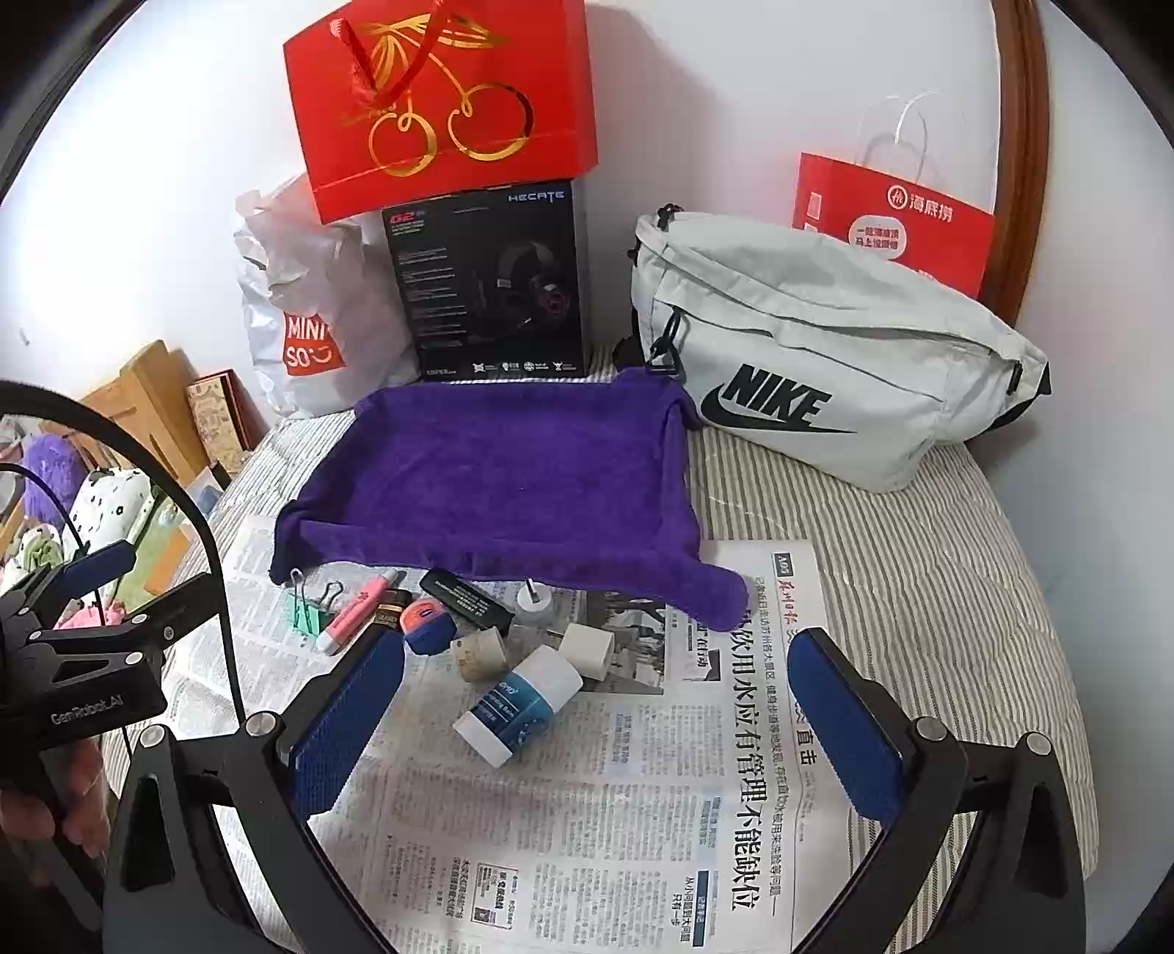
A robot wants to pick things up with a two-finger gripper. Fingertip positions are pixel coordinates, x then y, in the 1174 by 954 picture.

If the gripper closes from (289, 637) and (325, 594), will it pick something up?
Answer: Yes

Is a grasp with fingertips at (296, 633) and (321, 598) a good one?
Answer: Yes

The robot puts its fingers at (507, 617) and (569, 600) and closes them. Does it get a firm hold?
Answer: Yes

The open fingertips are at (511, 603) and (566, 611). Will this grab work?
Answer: Yes

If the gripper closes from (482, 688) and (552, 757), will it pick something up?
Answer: Yes

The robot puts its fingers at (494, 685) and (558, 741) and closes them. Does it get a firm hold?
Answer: Yes

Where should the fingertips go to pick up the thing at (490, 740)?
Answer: [[459, 699], [594, 728]]

